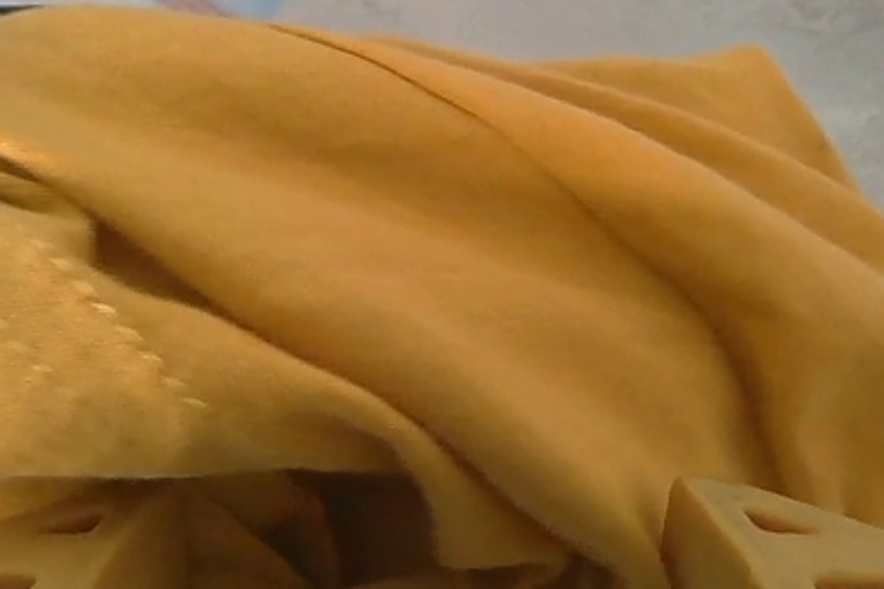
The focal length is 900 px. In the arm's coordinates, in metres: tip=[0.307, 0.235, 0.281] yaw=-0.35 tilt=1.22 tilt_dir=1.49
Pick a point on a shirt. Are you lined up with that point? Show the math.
Shirt: pixel (493, 250)
Going straight down, the gripper lands at: (425, 520)
Offset right in the image ~ 0.013 m
Offset up in the image ~ 0.027 m
Image right, in the arm's axes = (cos(yaw), sin(yaw)) = (cos(-0.35), sin(-0.35)) = (0.939, -0.343)
Image up, in the arm's axes = (-sin(yaw), cos(yaw)) = (0.343, 0.939)
Move = offset right * image right + offset up * image up = 0.013 * (0.939, -0.343) + 0.027 * (0.343, 0.939) = (0.021, 0.021) m
Goal = tip + move = (0.307, 0.235) + (0.021, 0.021) = (0.328, 0.256) m
Length of the move = sqrt(0.021**2 + 0.021**2) = 0.030 m
Lined up (within 0.02 m)? 0.030 >= 0.02, so no
